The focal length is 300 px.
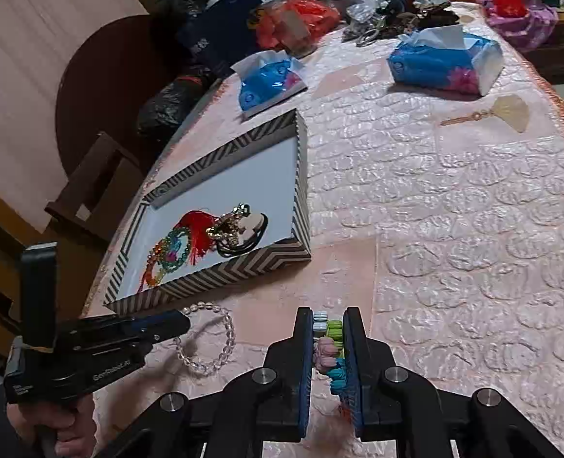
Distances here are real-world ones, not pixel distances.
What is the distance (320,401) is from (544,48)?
1.894 m

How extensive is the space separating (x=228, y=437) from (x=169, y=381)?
274mm

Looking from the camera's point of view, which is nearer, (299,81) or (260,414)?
(260,414)

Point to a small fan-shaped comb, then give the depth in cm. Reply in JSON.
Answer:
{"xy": [504, 114], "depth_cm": 23.6}

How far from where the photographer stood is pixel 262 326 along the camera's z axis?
25.5 centimetres

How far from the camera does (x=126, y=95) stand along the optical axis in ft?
3.703

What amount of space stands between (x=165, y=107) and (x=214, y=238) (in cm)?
82.1

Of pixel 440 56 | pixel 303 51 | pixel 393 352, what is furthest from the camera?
pixel 303 51

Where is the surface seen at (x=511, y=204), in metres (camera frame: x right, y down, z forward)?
(0.182, -0.022, 0.189)

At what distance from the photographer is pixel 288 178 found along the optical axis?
35.8 centimetres

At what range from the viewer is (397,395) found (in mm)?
64

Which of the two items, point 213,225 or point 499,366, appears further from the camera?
point 213,225

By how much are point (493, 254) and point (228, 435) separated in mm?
207

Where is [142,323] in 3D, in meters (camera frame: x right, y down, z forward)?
(-0.127, 0.083, 0.240)

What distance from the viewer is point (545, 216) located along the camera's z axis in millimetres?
164

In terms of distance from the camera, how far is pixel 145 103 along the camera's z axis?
0.983 m

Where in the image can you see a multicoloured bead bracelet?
(331, 353)

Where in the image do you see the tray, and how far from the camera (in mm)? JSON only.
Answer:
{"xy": [241, 267], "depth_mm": 278}

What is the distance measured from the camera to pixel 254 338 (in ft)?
0.824

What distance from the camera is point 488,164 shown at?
0.220m
